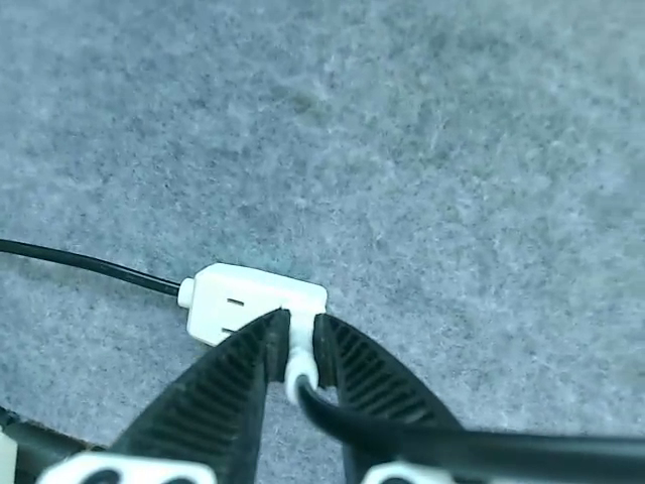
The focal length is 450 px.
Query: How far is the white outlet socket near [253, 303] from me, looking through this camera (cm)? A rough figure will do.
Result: Roughly 17 cm.
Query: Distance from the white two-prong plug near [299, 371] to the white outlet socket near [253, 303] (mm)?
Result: Roughly 59 mm.
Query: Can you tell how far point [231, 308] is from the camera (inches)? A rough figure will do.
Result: Roughly 7 in.
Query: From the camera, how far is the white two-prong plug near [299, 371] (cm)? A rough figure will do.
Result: Roughly 11 cm.
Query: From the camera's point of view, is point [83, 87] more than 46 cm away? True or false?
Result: False.
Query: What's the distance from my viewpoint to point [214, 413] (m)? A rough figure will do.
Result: Roughly 0.09 m.
